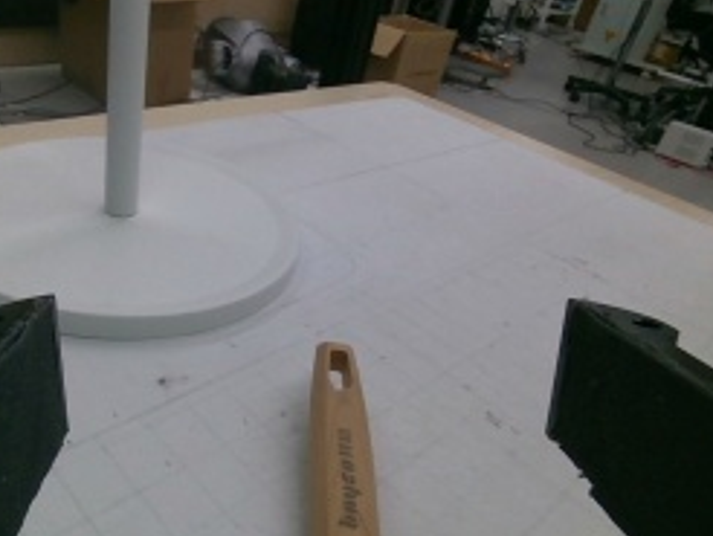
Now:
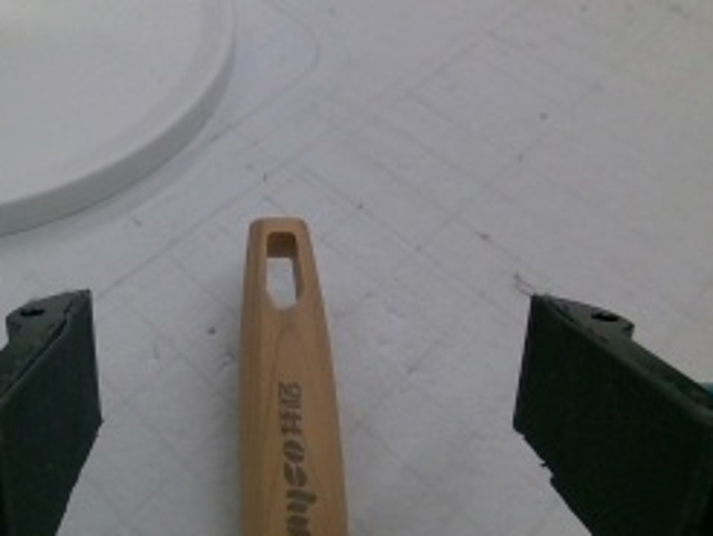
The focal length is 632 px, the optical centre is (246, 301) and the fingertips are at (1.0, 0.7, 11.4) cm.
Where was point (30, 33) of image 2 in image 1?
[165, 226]
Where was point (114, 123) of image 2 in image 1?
[221, 284]
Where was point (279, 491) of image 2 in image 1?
[338, 486]
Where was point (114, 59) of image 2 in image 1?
[221, 249]
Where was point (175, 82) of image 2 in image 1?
[261, 267]
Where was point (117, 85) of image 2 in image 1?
[223, 263]
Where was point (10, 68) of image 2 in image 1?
[151, 243]
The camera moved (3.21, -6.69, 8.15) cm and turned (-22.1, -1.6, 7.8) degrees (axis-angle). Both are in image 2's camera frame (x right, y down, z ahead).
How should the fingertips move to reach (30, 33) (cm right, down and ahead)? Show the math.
In image 1: (165, 226)
Lens distortion: small
Corrected for the turn = (165, 226) rotated by (22.1, 1.6, -7.8) degrees = (145, -33)
Shift in x = 145 − 30 = 115 px
Pixels from centre = 145 − 246 = -101 px
Depth = (focal length × move right − pixels from centre × move ahead) / shift = (632 × 3.21 − (-101) × 8.15) / 115 = (2028.72 − (-823.15)) / 115 = 2851.87 / 115 = 24.8 cm
Right of the camera = (x − centre x) × depth / focal length = (30 − 246) × 24.8 / 632 = -8.5 cm
Down from the camera = (y − centre y) × depth / focal length = (33 − 301) × 24.8 / 632 = -10.5 cm
Offset = (right, down, depth) − fingertips = (-8.5, -10.5, 24.8) − (1.0, 0.7, 11.4) = (-9.5, -11.2, 13.4) cm
Would closing now pinch that exact spot? no
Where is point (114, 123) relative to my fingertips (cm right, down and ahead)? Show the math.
In image 1: (221, 284)
Lens distortion: small
Corrected for the turn = (221, 284) rotated by (22.1, 1.6, -7.8) degrees = (217, 28)
Shift in x = 217 − 114 = 103 px
Pixels from centre = 217 − 246 = -29 px
Depth = (focal length × move right − pixels from centre × move ahead) / shift = (632 × 3.21 − (-29) × 8.15) / 103 = (2028.72 − (-236.35)) / 103 = 2265.07 / 103 = 22.0 cm
Right of the camera = (x − centre x) × depth / focal length = (114 − 246) × 22.0 / 632 = -4.6 cm
Down from the camera = (y − centre y) × depth / focal length = (123 − 301) × 22.0 / 632 = -6.2 cm
Offset = (right, down, depth) − fingertips = (-4.6, -6.2, 22.0) − (1.0, 0.7, 11.4) = (-5.6, -6.9, 10.6) cm
Would closing now pinch that exact spot? no
